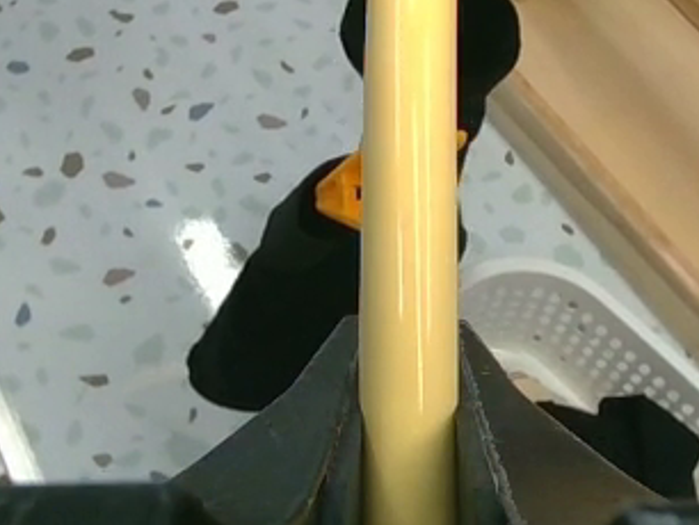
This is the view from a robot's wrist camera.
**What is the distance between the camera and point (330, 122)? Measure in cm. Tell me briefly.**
Around 68.3 cm.

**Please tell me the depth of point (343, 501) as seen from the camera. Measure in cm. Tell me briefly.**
It's roughly 8.8 cm from the lens.

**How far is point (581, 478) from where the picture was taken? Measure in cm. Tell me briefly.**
Point (581, 478) sits about 8.4 cm away.

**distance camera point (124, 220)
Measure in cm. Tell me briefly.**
Estimated at 63.1 cm.

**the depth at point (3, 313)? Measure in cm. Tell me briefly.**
Its depth is about 59.4 cm.

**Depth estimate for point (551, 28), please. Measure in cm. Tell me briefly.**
Roughly 73.9 cm from the viewpoint.

